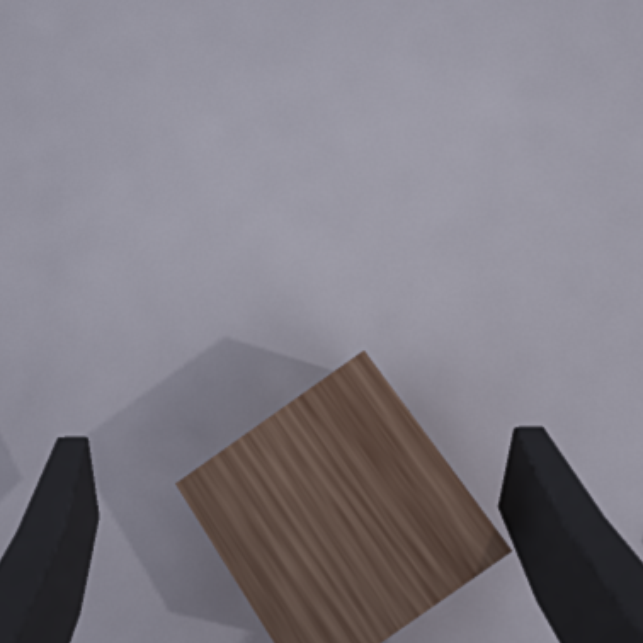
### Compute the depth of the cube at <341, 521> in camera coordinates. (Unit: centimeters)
Maybe 12.8 centimeters.

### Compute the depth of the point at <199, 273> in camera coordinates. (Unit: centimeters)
Maybe 18.1 centimeters.

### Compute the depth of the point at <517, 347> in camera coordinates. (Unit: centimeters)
Maybe 17.0 centimeters.

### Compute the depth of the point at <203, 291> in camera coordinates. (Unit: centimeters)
Maybe 18.0 centimeters.

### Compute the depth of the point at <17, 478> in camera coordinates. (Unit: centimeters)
Maybe 17.5 centimeters.

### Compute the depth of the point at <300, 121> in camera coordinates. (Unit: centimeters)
Maybe 18.6 centimeters.

